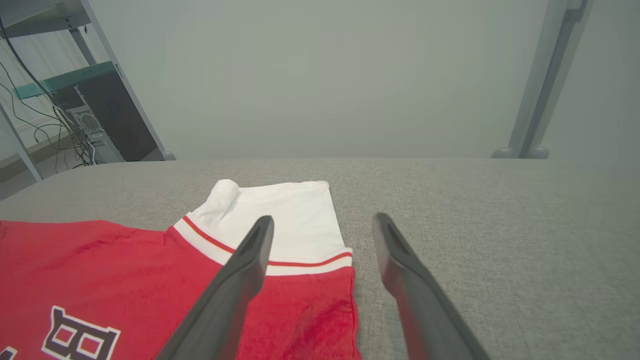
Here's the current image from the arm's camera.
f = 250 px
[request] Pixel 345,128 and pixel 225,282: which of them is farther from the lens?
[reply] Pixel 345,128.
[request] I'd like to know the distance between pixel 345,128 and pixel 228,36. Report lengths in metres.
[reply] 0.316 metres.
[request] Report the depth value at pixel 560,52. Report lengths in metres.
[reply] 0.402 metres.
